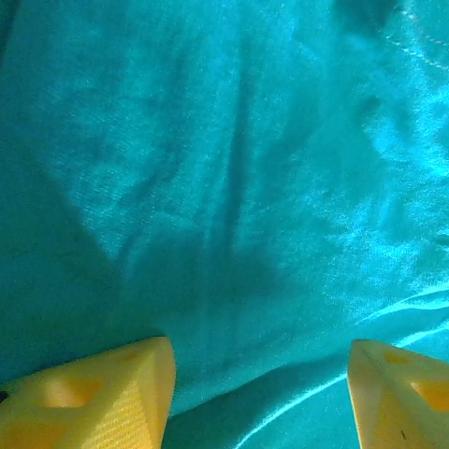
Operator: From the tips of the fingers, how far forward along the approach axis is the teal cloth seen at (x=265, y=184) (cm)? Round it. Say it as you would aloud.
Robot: three centimetres
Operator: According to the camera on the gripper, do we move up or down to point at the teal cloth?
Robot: up
